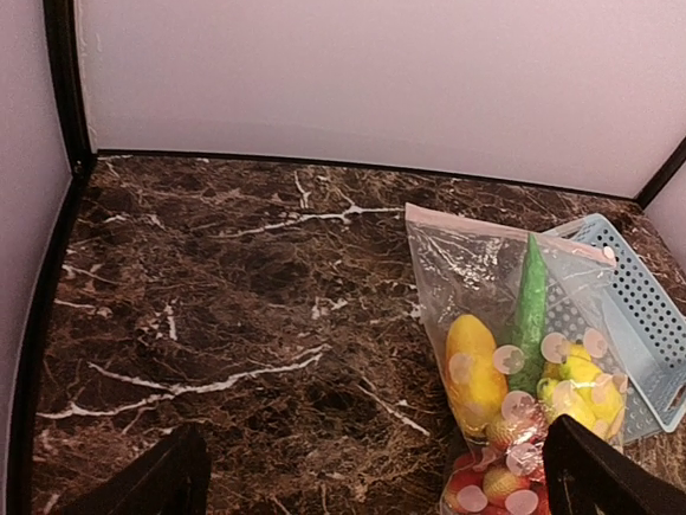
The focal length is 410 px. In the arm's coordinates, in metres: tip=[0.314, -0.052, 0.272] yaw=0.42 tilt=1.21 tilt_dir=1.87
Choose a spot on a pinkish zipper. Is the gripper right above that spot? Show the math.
Pinkish zipper: at (497, 230)
Going straight down, the gripper lands at: (280, 514)
Gap right in the picture ≈ 0.168 m
Gap up in the picture ≈ 0.247 m
Picture right, in the arm's axes = (cos(yaw), sin(yaw)) = (cos(0.42), sin(0.42)) = (0.913, 0.408)
Picture up, in the arm's axes = (-sin(yaw), cos(yaw)) = (-0.408, 0.913)
Move = gap right × picture right + gap up × picture up = 0.168 × (0.913, 0.408) + 0.247 × (-0.408, 0.913) = (0.053, 0.294) m
Goal = tip + move = (0.314, -0.052) + (0.053, 0.294) = (0.367, 0.242) m
Distance to move = √(0.053² + 0.294²) = 0.299 m
Lined up (within 0.02 m)? 0.299 ≥ 0.02, so no
